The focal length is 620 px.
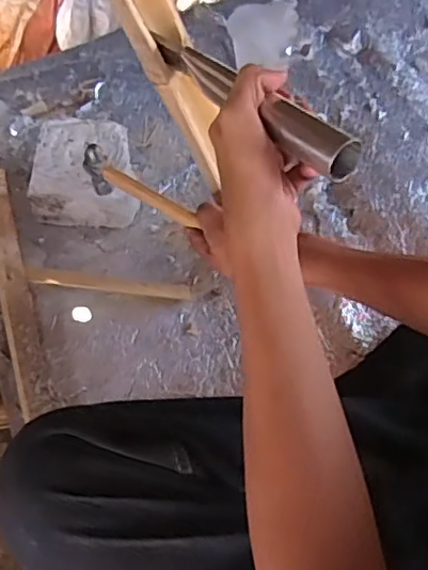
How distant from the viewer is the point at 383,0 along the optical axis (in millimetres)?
975

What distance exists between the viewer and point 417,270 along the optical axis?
0.490 m

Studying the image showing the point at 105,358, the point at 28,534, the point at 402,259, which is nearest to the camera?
the point at 28,534

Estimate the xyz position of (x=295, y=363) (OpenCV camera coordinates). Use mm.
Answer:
(53, 53, 424)

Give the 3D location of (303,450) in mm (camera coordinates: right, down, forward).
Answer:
(56, 106, 399)

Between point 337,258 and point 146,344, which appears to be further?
point 146,344

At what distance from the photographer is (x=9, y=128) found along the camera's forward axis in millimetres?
860

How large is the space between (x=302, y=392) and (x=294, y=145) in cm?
17.4

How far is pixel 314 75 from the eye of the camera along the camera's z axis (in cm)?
91.6

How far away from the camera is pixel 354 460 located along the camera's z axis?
16.03 inches

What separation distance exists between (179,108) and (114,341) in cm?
29.0

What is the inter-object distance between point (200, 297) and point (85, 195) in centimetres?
18.5

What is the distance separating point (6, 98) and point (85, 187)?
0.262 metres

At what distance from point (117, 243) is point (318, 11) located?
499mm

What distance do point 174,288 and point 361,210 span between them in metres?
0.263

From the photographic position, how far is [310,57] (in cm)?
93.7

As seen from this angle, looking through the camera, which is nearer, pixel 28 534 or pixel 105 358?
pixel 28 534

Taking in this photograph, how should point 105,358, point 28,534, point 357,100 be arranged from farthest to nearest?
1. point 357,100
2. point 105,358
3. point 28,534

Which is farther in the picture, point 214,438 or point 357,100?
point 357,100

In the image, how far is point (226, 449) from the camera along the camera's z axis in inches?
20.70

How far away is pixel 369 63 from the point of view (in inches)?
36.91

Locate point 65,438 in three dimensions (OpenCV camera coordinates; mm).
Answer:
(-115, 118, 469)

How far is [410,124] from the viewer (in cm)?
88.4
